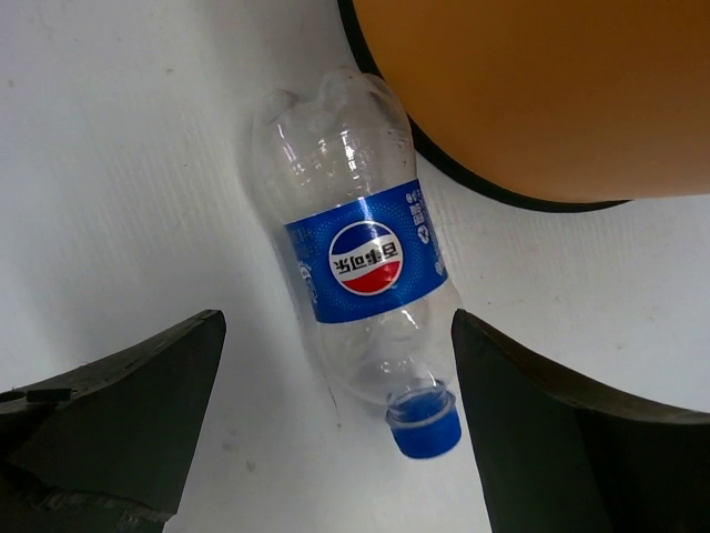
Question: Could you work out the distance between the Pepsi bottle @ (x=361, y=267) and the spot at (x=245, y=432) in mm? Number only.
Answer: 108

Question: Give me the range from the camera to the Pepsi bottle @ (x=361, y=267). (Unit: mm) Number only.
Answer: 162

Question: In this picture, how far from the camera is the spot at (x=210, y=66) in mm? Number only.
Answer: 187

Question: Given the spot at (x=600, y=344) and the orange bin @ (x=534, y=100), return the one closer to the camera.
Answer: orange bin @ (x=534, y=100)

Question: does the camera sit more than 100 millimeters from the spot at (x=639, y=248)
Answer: yes

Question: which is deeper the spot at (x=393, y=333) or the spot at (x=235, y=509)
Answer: spot at (x=235, y=509)

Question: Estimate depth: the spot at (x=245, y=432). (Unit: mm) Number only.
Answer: 210

